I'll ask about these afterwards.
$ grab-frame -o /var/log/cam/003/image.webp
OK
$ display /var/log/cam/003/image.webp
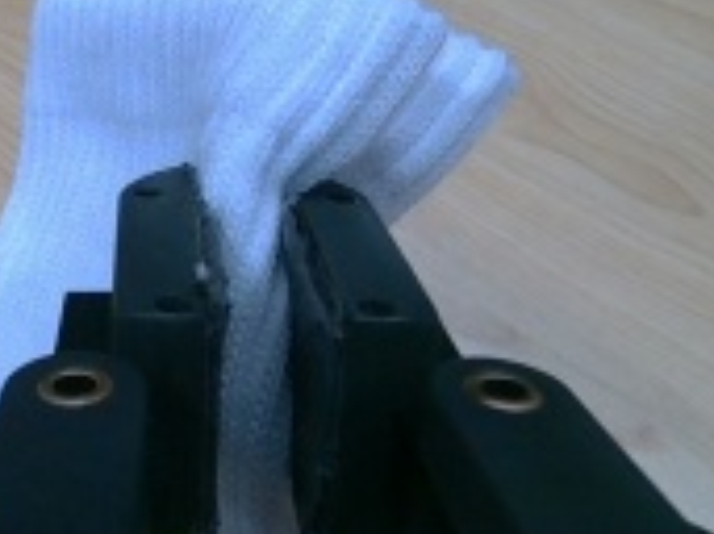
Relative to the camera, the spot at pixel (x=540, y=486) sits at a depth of 6.6 cm.
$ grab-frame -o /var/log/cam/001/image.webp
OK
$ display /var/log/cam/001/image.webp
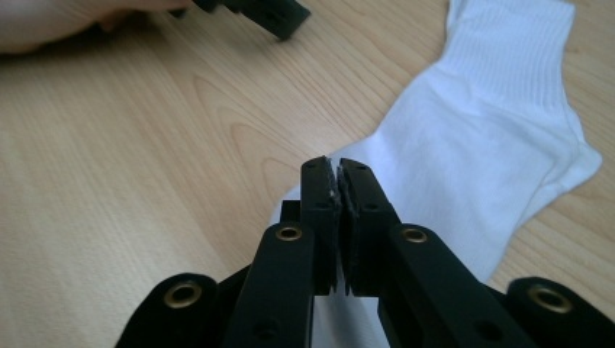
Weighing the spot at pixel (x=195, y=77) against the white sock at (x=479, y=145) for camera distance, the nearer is the white sock at (x=479, y=145).
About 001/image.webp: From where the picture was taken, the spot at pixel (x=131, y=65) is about 19.9 cm away.
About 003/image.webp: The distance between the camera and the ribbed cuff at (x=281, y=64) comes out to 11.3 cm.
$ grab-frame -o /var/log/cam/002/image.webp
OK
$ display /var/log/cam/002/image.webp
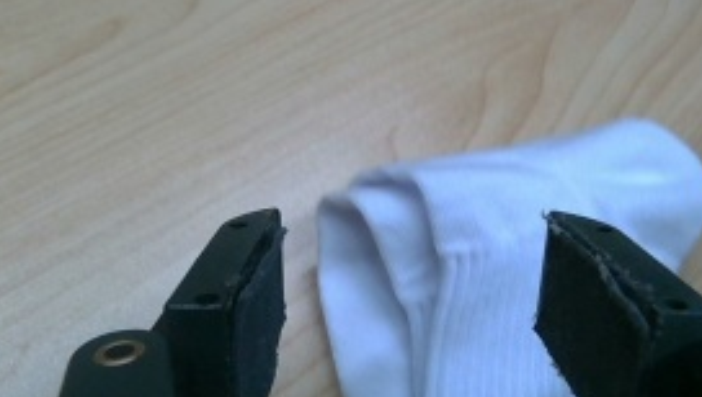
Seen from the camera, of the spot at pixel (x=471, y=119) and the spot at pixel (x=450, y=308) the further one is the spot at pixel (x=471, y=119).
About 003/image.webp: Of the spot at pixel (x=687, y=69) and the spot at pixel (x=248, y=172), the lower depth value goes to the spot at pixel (x=248, y=172).
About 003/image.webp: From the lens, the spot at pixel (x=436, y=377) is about 7.8 cm away.
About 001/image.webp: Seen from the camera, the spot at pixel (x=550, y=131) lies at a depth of 17.6 cm.
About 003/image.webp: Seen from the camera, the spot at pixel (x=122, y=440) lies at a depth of 6.4 cm.
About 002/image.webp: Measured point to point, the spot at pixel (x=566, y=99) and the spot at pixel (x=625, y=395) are 18.3 cm apart.
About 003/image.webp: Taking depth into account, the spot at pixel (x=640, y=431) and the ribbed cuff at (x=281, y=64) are 12.9 cm apart.
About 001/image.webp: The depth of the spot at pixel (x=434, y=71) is 18.7 cm.
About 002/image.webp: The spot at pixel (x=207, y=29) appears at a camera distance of 21.4 cm.
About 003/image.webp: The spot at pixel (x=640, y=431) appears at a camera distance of 20.7 cm.
